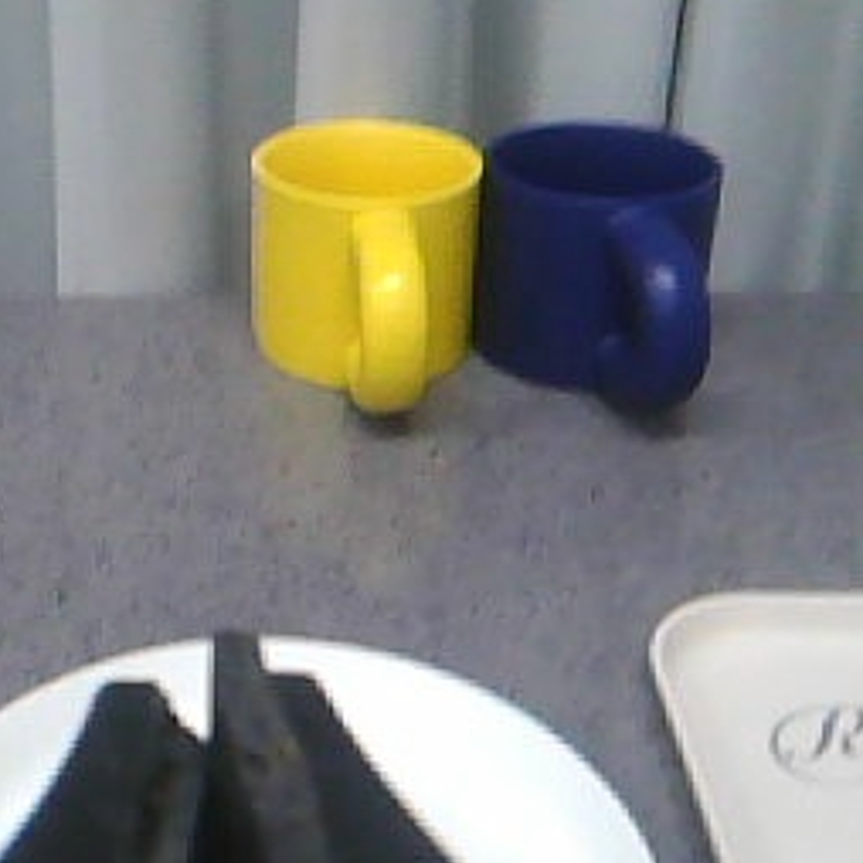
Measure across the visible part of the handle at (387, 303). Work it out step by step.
Real span ≈ 7.4 cm
Endpoints: (387, 208), (387, 412)
Span in the image = 412 - 208 = 204 px
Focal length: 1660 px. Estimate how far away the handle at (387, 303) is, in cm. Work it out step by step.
Distance = focal length · real span / span in the image = 1660 · 7.4 / 204 = 60.2 cm
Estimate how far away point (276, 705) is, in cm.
11.2
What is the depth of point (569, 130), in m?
0.672
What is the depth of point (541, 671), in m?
0.490
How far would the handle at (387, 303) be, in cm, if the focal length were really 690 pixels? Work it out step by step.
Distance = focal length · real span / span in the image = 690 · 7.4 / 204 = 25.0 cm
